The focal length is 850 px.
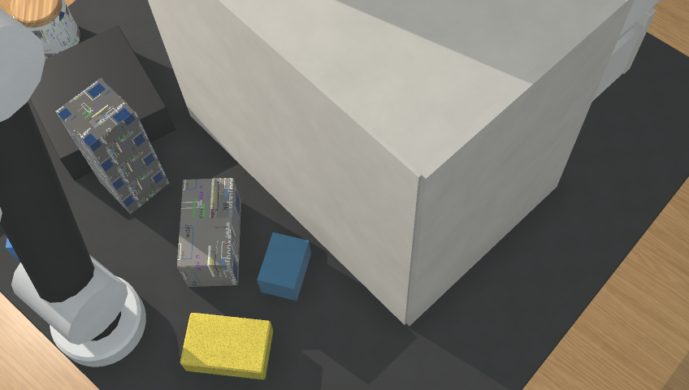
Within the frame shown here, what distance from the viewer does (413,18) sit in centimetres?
81.7

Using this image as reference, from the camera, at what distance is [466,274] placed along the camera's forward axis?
113.7 centimetres

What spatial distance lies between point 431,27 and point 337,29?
3.52 inches

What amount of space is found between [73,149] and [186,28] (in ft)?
0.979

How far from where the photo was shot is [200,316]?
1.080 m

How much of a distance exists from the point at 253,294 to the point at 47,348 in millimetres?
1160

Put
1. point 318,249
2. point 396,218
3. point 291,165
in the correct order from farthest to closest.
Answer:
point 318,249, point 291,165, point 396,218

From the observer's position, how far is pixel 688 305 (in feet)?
6.841

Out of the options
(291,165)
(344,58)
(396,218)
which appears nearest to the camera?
(344,58)

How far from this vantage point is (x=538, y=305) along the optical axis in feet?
3.655

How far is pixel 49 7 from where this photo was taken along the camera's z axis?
48.99 inches

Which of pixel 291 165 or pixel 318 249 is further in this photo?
pixel 318 249

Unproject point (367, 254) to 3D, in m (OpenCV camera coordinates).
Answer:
(0.028, 0.072, 1.023)

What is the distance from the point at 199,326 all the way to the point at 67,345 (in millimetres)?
169

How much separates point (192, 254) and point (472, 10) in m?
0.484

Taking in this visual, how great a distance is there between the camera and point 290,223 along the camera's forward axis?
1179 millimetres

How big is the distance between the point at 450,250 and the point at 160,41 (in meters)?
0.615

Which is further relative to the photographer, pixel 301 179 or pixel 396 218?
pixel 301 179

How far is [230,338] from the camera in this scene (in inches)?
41.97

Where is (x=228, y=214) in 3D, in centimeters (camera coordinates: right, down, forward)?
(-15.1, 2.6, 110.6)

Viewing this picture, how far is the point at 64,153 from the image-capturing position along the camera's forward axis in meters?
1.168

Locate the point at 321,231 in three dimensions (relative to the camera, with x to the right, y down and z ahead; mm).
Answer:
(-30, 48, 1118)

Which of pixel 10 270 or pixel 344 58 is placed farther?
pixel 10 270
